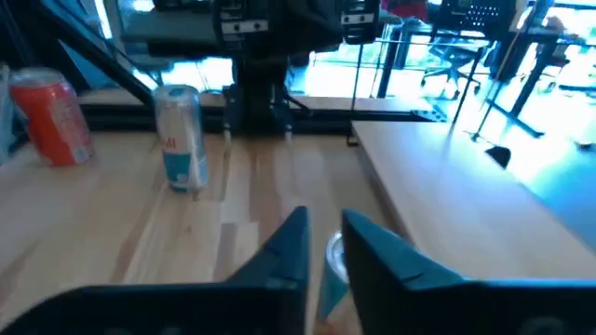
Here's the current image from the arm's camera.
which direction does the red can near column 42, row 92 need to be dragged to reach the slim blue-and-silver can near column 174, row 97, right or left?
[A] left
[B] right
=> [B]
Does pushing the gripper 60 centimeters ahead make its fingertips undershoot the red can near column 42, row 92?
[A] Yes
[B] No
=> [B]
